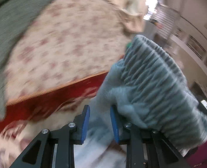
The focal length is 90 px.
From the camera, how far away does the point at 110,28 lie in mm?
573

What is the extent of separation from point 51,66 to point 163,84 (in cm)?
37.7

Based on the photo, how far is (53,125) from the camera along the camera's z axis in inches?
9.90

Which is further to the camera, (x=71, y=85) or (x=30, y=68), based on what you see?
(x=71, y=85)

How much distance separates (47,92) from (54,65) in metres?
0.116

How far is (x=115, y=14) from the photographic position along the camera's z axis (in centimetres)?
53.7

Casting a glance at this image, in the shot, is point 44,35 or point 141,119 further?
point 44,35

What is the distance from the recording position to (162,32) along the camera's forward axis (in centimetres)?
167.0

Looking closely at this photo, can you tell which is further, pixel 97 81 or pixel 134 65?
pixel 97 81

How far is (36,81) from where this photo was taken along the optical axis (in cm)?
27.8

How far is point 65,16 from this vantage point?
297mm

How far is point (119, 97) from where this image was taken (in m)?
0.098

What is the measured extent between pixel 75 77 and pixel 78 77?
0.018 m

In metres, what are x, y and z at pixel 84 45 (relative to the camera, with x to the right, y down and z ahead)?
(-0.099, -0.203, 0.442)

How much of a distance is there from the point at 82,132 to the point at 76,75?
1.278 feet

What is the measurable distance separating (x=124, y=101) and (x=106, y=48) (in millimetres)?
583

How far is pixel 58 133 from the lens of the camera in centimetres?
6.4

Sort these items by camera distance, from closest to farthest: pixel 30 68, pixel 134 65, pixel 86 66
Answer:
1. pixel 134 65
2. pixel 30 68
3. pixel 86 66

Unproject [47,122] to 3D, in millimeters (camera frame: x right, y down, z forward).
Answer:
(-193, 135, 248)

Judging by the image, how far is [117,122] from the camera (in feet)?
0.269

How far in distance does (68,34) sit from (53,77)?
0.676 feet

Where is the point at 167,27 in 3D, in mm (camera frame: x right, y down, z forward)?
(1628, -1405, 1503)

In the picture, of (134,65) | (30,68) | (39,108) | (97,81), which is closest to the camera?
(134,65)
